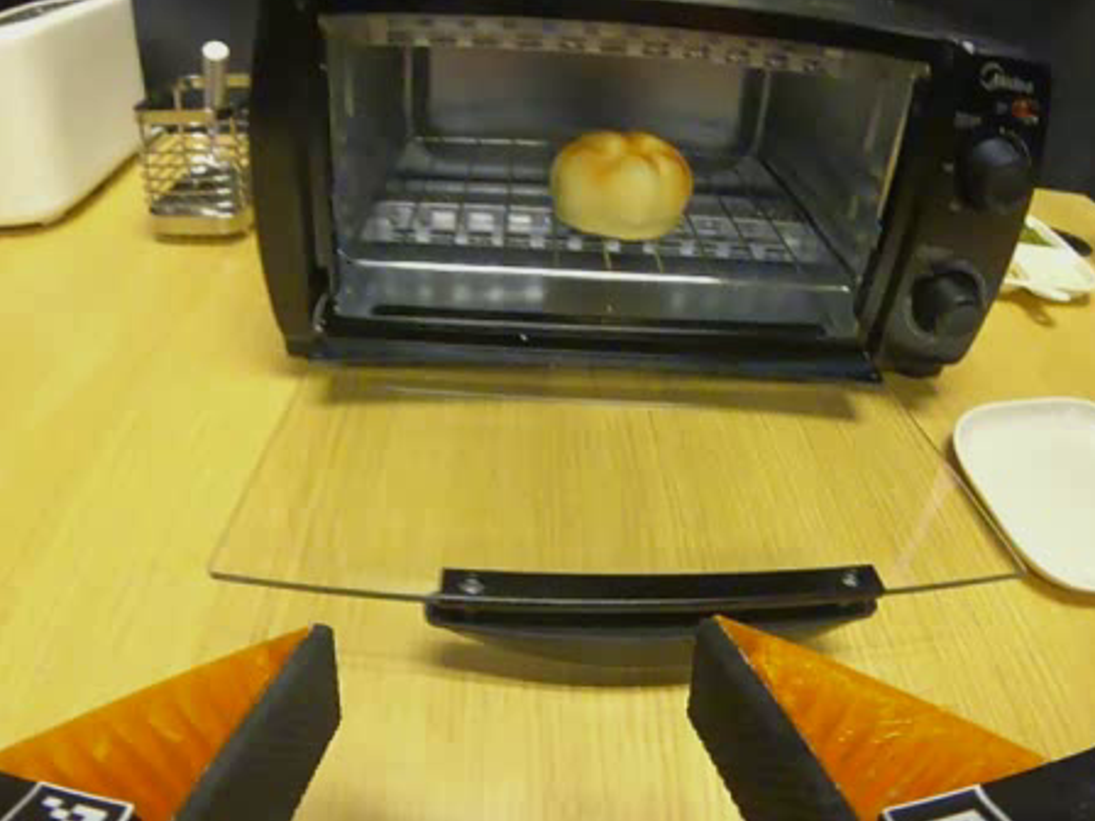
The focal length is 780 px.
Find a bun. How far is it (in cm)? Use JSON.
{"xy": [624, 179], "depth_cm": 36.5}
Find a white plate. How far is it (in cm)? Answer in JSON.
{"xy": [1091, 497], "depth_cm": 27.6}
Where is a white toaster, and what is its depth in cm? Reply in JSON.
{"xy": [25, 76], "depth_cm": 40.0}
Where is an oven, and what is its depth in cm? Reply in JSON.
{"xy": [807, 125], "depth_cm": 40.3}
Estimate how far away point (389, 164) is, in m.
0.444
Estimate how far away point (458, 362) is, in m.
0.352
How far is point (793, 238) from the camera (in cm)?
39.1
